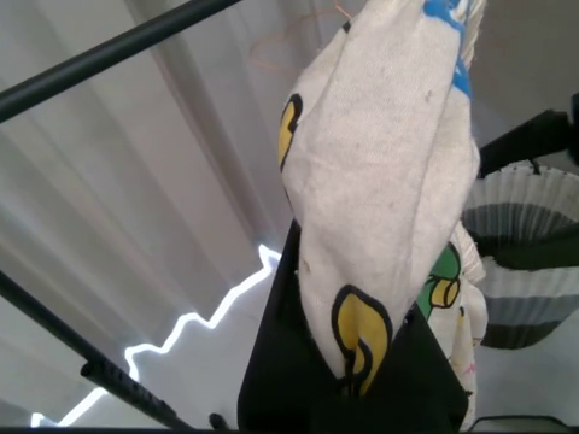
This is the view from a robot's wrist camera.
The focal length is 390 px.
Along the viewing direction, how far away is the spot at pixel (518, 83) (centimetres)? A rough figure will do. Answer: 151 cm.
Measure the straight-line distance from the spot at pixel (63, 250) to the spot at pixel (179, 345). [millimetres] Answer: 550 mm.
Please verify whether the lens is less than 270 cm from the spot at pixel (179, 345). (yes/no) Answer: Yes.
